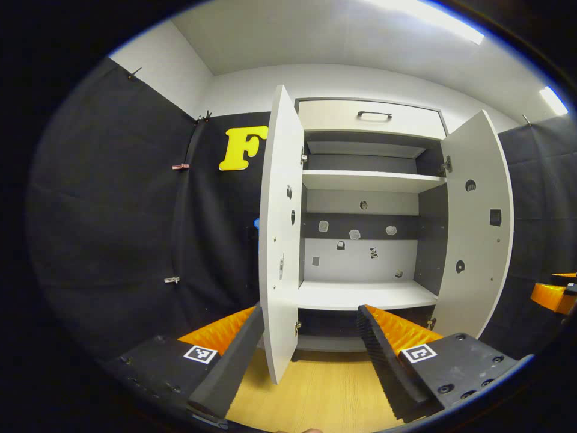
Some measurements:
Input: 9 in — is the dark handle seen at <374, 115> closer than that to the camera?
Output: no
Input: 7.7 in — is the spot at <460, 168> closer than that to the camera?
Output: no
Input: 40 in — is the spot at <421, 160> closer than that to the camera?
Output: yes
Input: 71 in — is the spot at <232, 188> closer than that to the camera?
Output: yes
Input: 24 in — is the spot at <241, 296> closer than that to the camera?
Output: no
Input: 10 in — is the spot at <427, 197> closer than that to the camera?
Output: no
